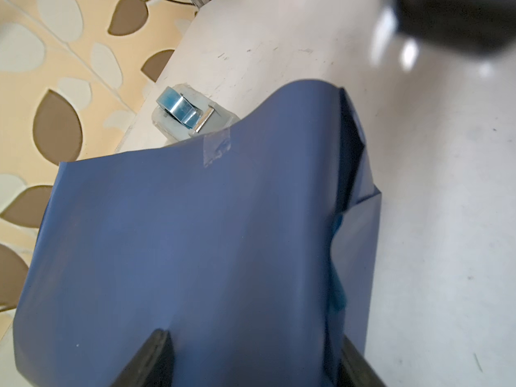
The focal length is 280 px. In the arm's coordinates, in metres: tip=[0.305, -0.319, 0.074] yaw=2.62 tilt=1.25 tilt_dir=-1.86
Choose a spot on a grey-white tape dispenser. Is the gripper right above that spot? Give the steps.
Grey-white tape dispenser: pixel (189, 115)
Going straight down, the gripper lands at: (251, 347)
Offset right in the picture: about -0.083 m
Offset up in the picture: about 0.209 m
Picture right, in the arm's axes = (cos(yaw), sin(yaw)) = (cos(2.62), sin(2.62)) = (-0.867, 0.498)
Picture up, in the arm's axes = (-sin(yaw), cos(yaw)) = (-0.498, -0.867)
Move = offset right * picture right + offset up * picture up = -0.083 * (-0.867, 0.498) + 0.209 * (-0.498, -0.867) = (-0.032, -0.223) m
Target = tip + move = (0.305, -0.319) + (-0.032, -0.223) = (0.273, -0.542) m
Length of the move = sqrt((-0.032)^2 + (-0.223)^2) = 0.225 m
Lined up (within 0.02 m)? 0.225 >= 0.02, so no
